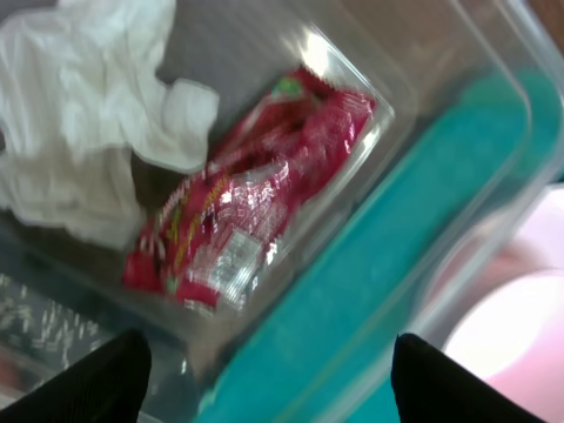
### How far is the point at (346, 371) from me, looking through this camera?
approx. 9.9 inches

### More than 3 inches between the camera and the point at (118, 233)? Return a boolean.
true

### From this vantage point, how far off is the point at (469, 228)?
approx. 9.3 inches

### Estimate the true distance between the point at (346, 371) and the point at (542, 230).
approx. 6.3 inches

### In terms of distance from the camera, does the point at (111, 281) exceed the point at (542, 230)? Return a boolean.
false

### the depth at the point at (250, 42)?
approx. 7.4 inches

